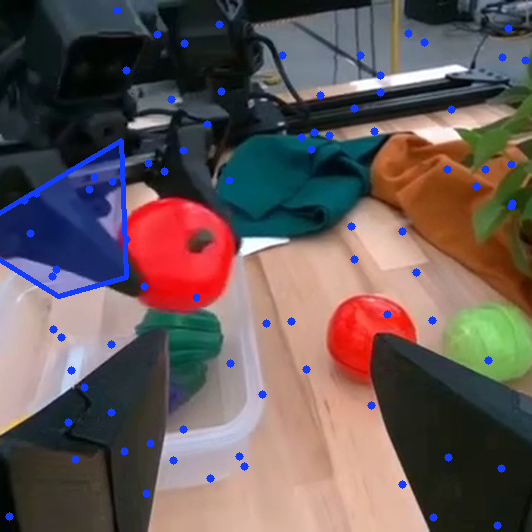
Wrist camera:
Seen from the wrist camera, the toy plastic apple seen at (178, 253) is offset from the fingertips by 1.2 inches to the left.
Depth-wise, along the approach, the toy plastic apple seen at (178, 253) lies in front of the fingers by 4.3 inches.
